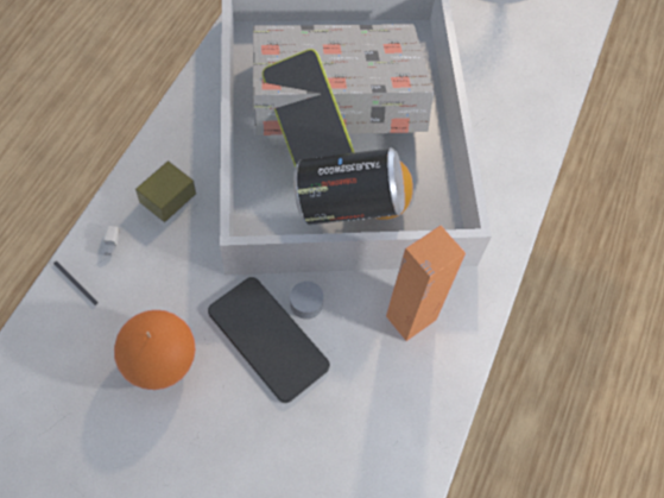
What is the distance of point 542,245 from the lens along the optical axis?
6.075 ft

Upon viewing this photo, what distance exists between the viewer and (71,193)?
1855mm

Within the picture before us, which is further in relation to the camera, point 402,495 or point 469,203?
point 469,203

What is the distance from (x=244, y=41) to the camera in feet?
3.53

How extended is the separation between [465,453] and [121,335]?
1005mm

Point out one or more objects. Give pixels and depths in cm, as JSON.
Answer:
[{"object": "plug", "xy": [111, 240], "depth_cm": 91.4}, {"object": "can", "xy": [349, 187], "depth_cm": 82.8}, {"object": "cylinder", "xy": [307, 300], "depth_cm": 88.4}, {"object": "box", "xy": [424, 282], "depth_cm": 75.3}]

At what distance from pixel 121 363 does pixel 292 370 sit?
181 mm

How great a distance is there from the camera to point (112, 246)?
91.4 cm

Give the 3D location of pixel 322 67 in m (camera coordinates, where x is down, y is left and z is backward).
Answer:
(-0.213, 0.011, -0.911)

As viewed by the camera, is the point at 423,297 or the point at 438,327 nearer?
the point at 423,297

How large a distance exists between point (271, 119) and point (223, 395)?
0.32m

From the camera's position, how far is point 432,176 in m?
0.99

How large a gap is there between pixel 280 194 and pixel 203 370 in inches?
9.35

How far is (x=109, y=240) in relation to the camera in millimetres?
914

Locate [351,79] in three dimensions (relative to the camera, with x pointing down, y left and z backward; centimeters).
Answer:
(-20.4, -2.3, -93.4)

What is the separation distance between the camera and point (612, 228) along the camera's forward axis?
1882 mm

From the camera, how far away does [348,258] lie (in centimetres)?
89.7
